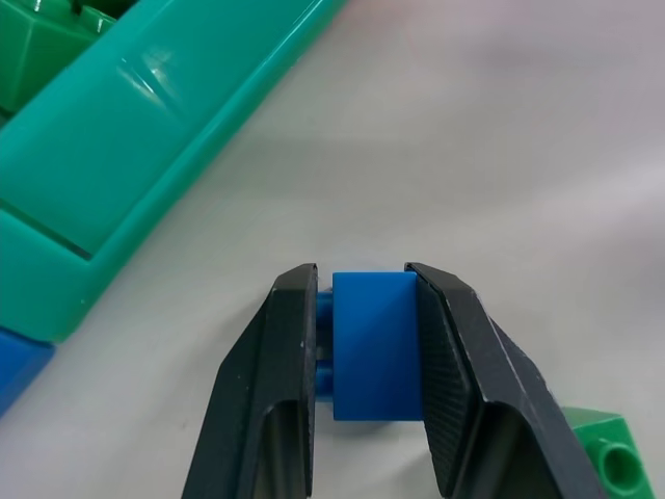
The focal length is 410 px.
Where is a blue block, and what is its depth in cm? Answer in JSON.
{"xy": [375, 307], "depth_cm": 8.6}
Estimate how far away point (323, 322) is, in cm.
9.0
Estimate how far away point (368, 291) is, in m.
0.09
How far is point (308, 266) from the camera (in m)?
0.09
